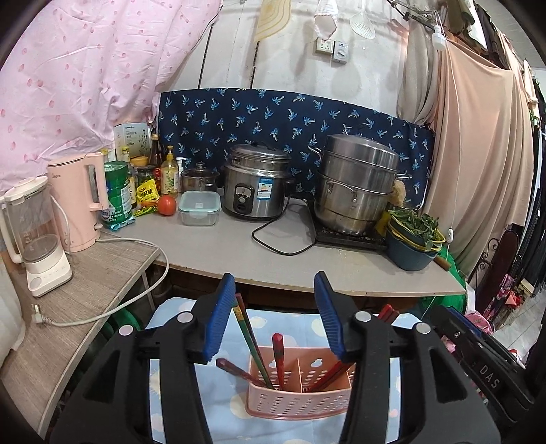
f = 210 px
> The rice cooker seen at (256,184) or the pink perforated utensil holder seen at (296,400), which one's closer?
The pink perforated utensil holder
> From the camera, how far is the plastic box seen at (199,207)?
666 mm
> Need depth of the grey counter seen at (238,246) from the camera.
617 mm
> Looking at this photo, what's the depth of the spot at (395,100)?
889 mm
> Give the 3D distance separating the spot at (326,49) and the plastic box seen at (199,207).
971 mm
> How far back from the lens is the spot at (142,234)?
572 mm
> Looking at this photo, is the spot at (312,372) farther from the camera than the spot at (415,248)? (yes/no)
No
